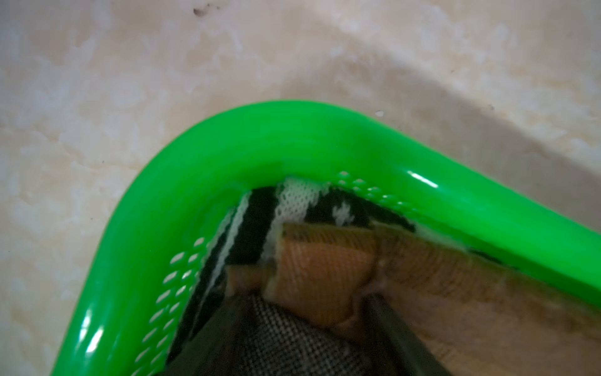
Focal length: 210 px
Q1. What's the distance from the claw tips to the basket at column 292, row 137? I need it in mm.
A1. 70 millimeters

